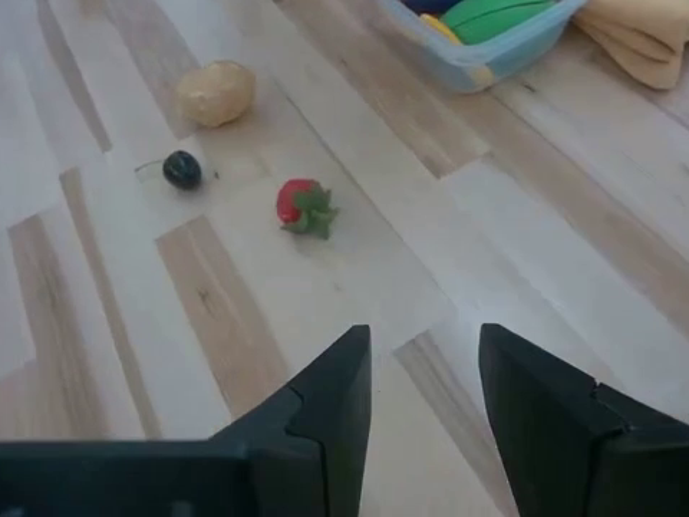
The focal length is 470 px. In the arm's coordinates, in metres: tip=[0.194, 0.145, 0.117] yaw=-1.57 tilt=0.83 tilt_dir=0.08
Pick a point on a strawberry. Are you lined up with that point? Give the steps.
Strawberry: at (305, 210)
Where the gripper would land if lowered vertically: (426, 425)
Offset right in the picture ~ -0.067 m
Offset up in the picture ~ 0.120 m
Picture right, in the arm's axes = (cos(yaw), sin(yaw)) = (cos(-1.57), sin(-1.57)) = (0.001, -1.000)
Picture up, in the arm's axes = (-sin(yaw), cos(yaw)) = (1.000, 0.001)
Move = offset right * picture right + offset up * picture up = -0.067 * (0.001, -1.000) + 0.120 * (1.000, 0.001) = (0.120, 0.067) m
New position = tip + move = (0.194, 0.145) + (0.120, 0.067) = (0.314, 0.212) m
Distance to move = sqrt(0.120**2 + 0.067**2) = 0.137 m
Lined up (within 0.02 m)? 0.137 >= 0.02, so no
